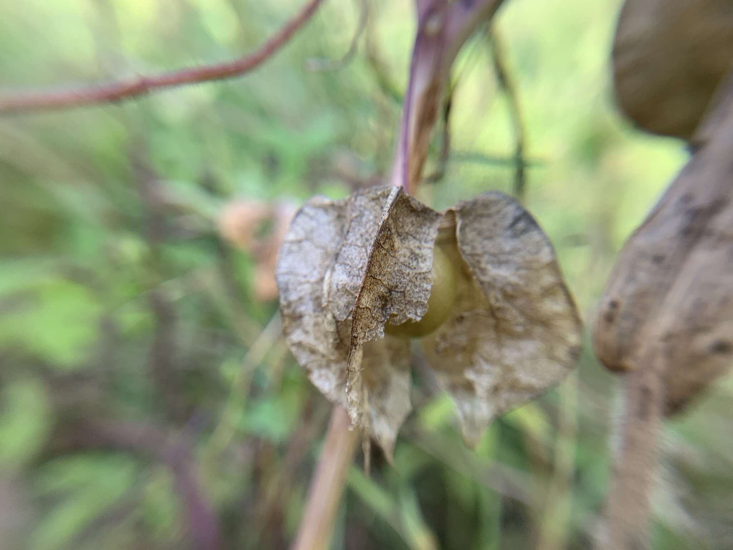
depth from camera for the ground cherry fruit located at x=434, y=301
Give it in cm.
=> Roughly 4.3 centimetres.
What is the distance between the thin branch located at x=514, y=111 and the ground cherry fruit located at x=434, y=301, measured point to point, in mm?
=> Roughly 26 millimetres.
